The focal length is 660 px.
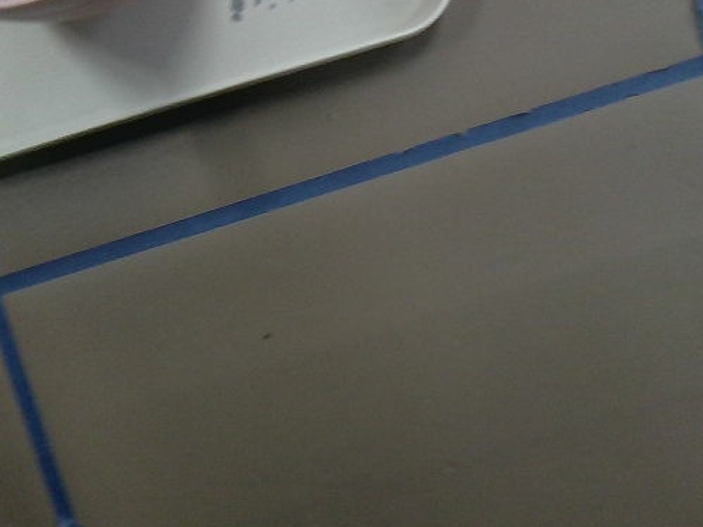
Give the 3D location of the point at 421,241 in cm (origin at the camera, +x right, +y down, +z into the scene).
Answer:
(3.6, -1.1, 33.7)

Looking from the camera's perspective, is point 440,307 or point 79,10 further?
point 440,307

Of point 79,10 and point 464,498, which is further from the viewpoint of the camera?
point 464,498

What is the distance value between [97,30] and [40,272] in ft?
0.43

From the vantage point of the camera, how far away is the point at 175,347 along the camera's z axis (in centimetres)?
34.7

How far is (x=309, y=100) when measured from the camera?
339mm

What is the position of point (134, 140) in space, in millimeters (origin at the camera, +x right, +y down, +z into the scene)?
(-115, -65, 346)

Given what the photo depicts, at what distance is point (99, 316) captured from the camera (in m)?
0.35

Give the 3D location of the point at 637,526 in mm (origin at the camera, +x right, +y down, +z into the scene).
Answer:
(144, 133, 332)

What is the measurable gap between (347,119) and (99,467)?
0.23 m

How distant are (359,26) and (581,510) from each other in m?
0.27

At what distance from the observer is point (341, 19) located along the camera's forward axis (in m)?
0.33

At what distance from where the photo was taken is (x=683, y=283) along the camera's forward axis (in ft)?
1.07

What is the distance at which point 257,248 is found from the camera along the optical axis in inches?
13.50

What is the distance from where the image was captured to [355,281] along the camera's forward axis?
13.37 inches

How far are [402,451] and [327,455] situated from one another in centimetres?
3.9

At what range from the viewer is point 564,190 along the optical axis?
1.086 ft

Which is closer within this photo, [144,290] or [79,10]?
[79,10]

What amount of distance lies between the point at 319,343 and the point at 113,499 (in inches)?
5.41

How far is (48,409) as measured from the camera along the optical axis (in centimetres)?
35.3

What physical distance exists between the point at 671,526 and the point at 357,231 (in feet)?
0.71
